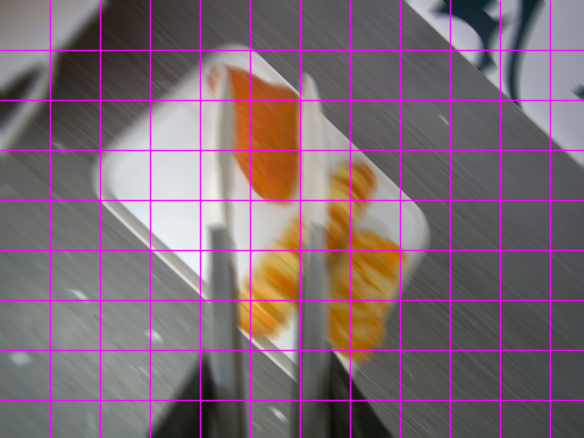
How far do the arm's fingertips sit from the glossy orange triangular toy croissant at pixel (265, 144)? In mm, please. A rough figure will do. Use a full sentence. The Euclidean distance from the gripper fingertips to the glossy orange triangular toy croissant at pixel (265, 144) is 178 mm.
